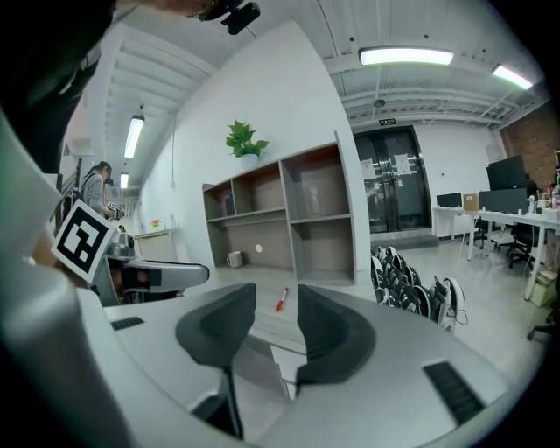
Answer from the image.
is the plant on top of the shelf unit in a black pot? No, the pot is white.
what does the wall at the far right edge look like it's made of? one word Brick
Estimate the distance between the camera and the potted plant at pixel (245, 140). 23.8 inches
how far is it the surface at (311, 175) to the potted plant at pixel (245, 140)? 15.0 inches
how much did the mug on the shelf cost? Can't tell from the photo.
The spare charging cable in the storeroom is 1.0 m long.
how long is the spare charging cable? 1.0 m
